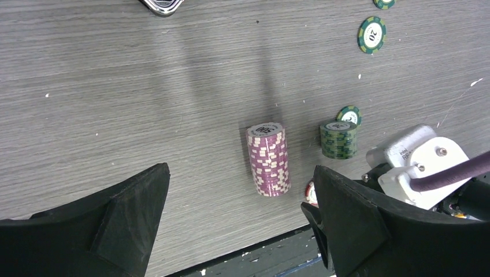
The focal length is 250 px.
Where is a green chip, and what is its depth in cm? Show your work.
Position in the image: (371, 36)
Edge pixels: (372, 17), (372, 53)
Span in pixels = 53 - 17 = 36 px
Physical span ≈ 3.9 cm
Distance = focal length · physical span / span in pixels = 250 · 3.9 / 36 = 27.1 cm
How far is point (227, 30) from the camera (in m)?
0.23
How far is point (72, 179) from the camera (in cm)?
21.9
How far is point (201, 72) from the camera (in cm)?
23.2
